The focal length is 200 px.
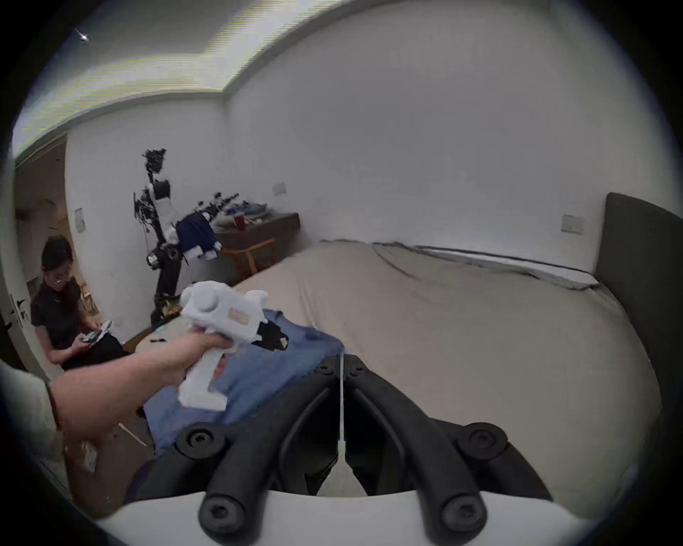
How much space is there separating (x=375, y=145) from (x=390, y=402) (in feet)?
4.388

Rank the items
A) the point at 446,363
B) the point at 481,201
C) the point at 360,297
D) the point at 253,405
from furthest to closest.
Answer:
1. the point at 481,201
2. the point at 360,297
3. the point at 446,363
4. the point at 253,405

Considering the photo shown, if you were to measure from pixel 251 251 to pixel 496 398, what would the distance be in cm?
152.4

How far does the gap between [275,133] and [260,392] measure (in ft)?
6.169

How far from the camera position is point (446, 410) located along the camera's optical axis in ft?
1.033

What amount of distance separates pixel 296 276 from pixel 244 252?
1.878 ft

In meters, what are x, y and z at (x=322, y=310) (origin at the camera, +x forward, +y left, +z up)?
(0.716, 0.069, -0.134)

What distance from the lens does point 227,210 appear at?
5.157 feet

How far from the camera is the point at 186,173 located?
1.598m

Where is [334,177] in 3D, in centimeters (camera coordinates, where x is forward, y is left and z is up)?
(134.7, 5.1, 68.6)

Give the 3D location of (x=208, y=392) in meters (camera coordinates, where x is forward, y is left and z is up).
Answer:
(0.227, 0.200, -0.179)

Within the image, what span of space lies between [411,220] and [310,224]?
84.7 cm

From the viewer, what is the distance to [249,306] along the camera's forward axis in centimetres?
29.5

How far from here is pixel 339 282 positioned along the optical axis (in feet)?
2.989

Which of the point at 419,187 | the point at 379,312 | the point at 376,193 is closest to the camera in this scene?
the point at 379,312

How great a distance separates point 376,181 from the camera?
1.193m

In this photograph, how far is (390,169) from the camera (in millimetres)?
1110

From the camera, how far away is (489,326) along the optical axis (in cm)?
50.0

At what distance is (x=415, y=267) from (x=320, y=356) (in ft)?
2.126

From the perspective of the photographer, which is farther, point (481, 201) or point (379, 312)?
point (481, 201)

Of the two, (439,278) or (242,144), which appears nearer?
(439,278)

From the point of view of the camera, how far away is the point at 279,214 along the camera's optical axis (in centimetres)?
180.7

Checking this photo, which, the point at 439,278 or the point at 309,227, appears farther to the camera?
the point at 309,227
